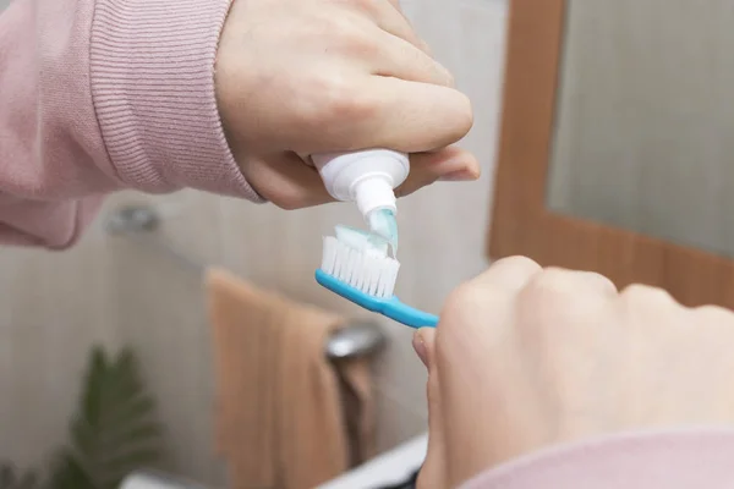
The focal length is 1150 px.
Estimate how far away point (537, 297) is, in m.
0.324
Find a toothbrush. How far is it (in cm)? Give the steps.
Pixel: (367, 281)
Opposite edges: (323, 250), (433, 327)
Apparent size = √((433 - 323)² + (327 - 250)²) = 134 px
True size ≈ 4.6 cm
Distance from the camera = focal length · true size / apparent size = 1150 · 4.6 / 134 = 39.5 cm
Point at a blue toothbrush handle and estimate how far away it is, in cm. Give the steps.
Pixel: (378, 303)
Opposite edges: (316, 278), (434, 325)
Apparent size = √((434 - 316)² + (325 - 278)²) = 127 px
True size ≈ 4.3 cm
Distance from the camera = focal length · true size / apparent size = 1150 · 4.3 / 127 = 38.9 cm
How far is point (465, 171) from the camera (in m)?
0.398
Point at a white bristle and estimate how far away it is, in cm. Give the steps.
Pixel: (360, 268)
Opposite edges: (324, 251), (394, 283)
Apparent size = √((394 - 324)² + (283 - 251)²) = 77 px
True size ≈ 2.6 cm
Distance from the camera = focal length · true size / apparent size = 1150 · 2.6 / 77 = 38.8 cm
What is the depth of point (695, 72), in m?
0.556
